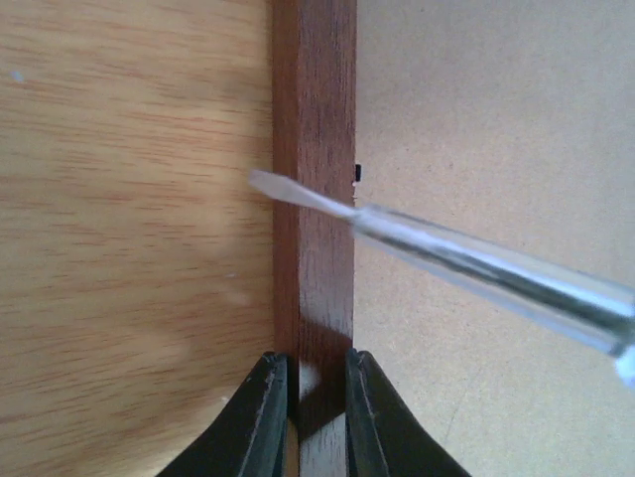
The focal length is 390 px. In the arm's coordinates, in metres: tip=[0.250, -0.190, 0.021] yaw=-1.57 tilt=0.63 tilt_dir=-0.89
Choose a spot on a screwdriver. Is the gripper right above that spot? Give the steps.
Screwdriver: pixel (573, 307)
Going straight down, the gripper lands at: (292, 354)
Offset right in the picture ≈ 0.123 m
Offset up in the picture ≈ 0.001 m
Picture right, in the arm's axes = (cos(yaw), sin(yaw)) = (cos(-1.57), sin(-1.57)) = (0.001, -1.000)
Picture up, in the arm's axes = (-sin(yaw), cos(yaw)) = (1.000, 0.001)
Move = offset right × picture right + offset up × picture up = 0.123 × (0.001, -1.000) + 0.001 × (1.000, 0.001) = (0.001, -0.123) m
Goal = tip + move = (0.250, -0.190) + (0.001, -0.123) = (0.251, -0.313) m
Distance to move = √(0.001² + (-0.123)²) = 0.123 m
Lined up (within 0.02 m)? 0.123 ≥ 0.02, so no
